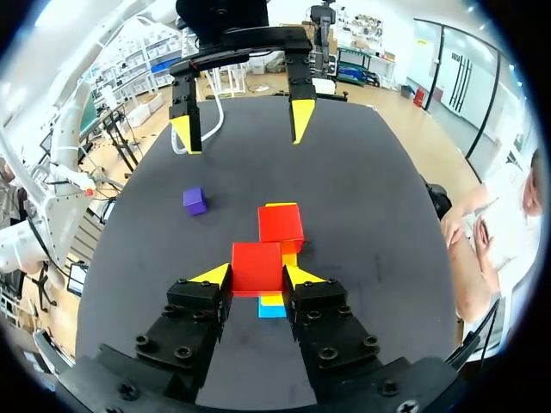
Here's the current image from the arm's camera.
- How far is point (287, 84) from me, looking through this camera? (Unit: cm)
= 268.5
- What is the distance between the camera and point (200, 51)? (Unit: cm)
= 12.4
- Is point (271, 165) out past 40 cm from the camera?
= Nope.
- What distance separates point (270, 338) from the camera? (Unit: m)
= 0.167
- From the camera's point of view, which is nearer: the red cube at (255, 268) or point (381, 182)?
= red cube at (255, 268)
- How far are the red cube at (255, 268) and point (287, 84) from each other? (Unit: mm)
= 3322
